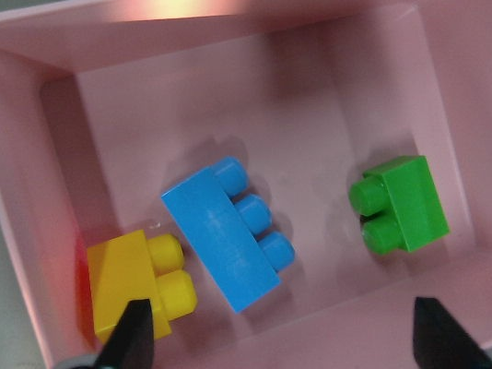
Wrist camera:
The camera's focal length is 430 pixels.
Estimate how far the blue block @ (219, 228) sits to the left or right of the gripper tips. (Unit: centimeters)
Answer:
3.5 centimeters to the left
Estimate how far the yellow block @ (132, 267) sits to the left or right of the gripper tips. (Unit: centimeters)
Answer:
9.2 centimeters to the left
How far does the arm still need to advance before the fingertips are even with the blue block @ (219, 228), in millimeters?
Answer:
123 millimeters
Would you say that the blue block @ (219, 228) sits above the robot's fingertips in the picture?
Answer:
yes
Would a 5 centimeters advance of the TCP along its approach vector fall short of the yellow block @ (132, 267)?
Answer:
yes
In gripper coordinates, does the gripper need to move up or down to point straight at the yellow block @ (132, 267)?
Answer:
down
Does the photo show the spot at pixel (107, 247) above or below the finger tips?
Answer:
above
